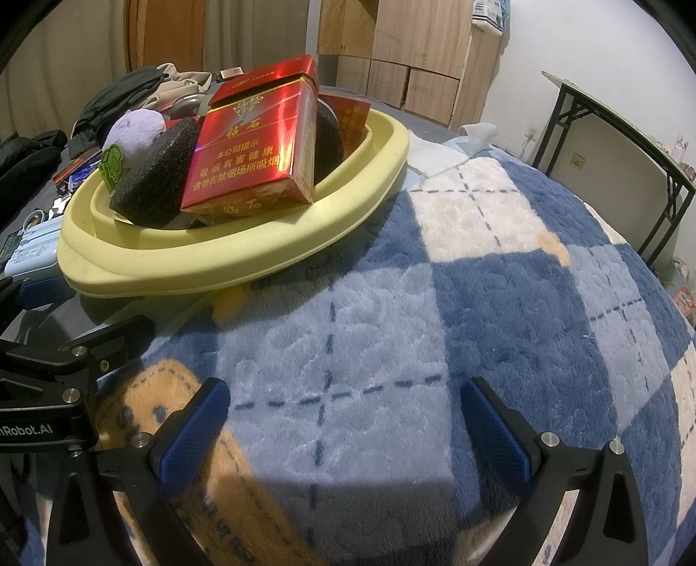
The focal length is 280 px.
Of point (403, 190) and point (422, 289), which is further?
point (403, 190)

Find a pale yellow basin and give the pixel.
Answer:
[234,258]

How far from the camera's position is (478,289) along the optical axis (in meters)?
0.17

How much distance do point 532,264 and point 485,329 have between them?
0.09 meters

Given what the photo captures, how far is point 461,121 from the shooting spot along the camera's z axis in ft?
5.52

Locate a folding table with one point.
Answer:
(619, 125)

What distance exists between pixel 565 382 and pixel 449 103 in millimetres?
1981

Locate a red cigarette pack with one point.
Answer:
(252, 145)

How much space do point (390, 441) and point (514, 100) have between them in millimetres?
2417

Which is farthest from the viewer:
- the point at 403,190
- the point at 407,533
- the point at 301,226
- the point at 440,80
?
the point at 440,80

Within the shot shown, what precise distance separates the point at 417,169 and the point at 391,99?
203.2 cm

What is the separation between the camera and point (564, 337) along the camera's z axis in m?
0.15

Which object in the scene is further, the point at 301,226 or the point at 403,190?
the point at 403,190

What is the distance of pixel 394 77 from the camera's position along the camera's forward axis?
1.65 metres

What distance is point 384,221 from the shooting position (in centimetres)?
21.5

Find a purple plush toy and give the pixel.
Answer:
[134, 127]

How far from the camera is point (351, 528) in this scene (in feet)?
0.29

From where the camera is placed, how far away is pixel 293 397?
130 millimetres

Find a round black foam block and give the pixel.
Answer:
(157,172)

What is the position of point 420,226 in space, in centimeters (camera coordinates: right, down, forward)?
(5.7, -4.5, 21.2)

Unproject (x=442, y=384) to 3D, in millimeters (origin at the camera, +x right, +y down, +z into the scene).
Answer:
(51, 53, 135)

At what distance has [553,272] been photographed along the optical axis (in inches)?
7.34

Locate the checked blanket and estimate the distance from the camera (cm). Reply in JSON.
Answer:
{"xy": [478, 285], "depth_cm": 17.7}
